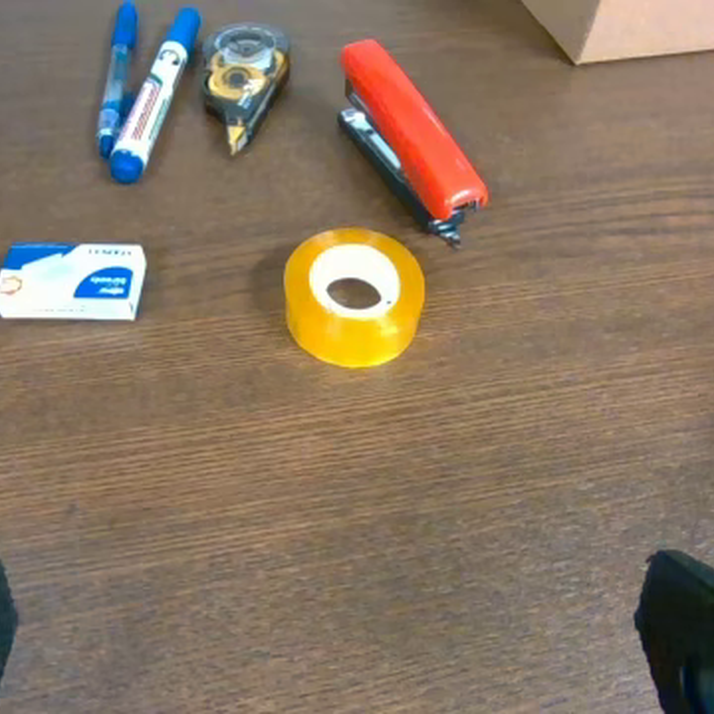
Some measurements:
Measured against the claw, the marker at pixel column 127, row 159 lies left.
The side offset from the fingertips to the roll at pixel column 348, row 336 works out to 5 mm to the right.
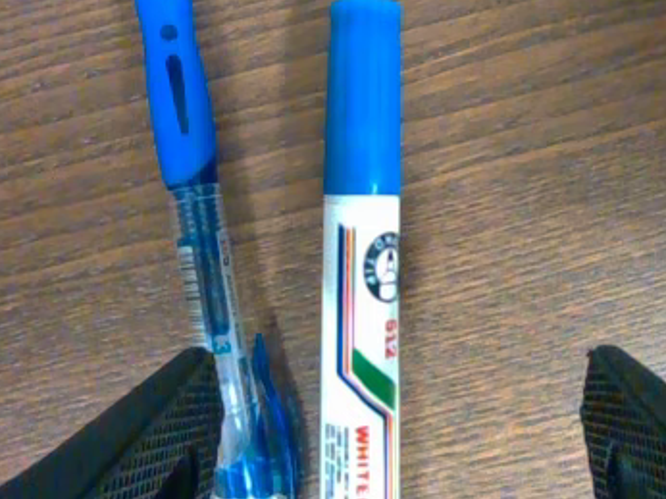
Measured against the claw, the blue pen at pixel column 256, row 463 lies left.
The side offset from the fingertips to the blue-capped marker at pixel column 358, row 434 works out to 8 mm to the left.
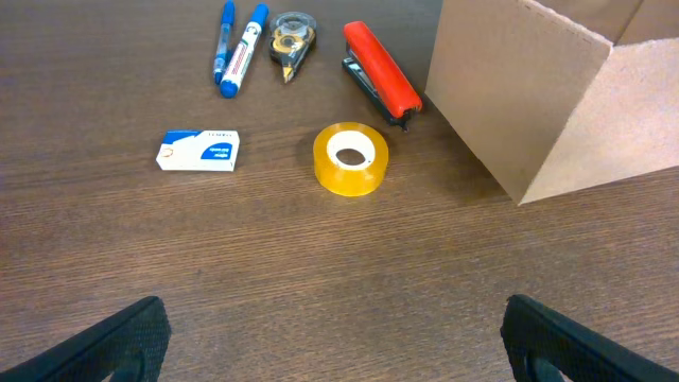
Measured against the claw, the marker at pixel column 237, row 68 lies left.
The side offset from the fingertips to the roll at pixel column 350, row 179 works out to 7 mm to the right.
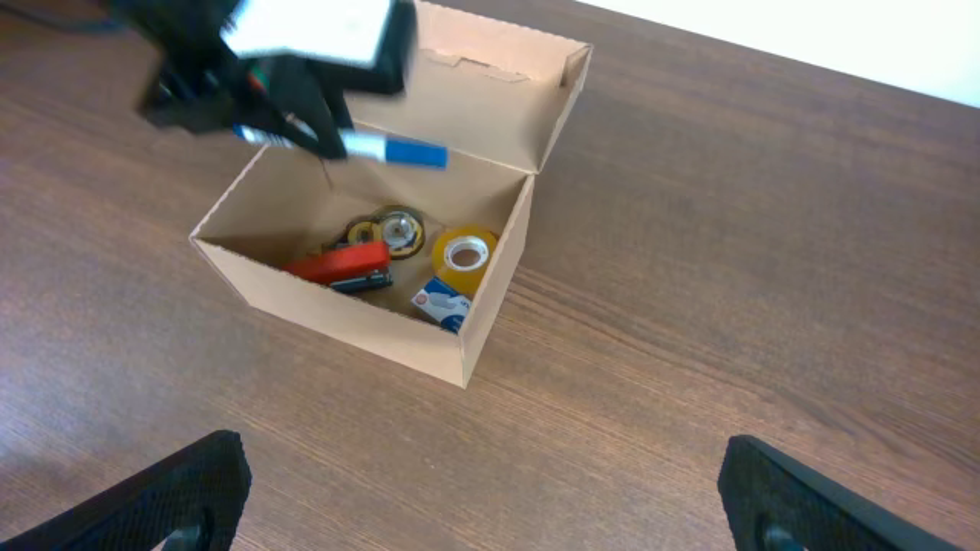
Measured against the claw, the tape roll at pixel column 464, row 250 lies left.
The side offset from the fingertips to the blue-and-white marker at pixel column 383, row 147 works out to 66 mm to the left.
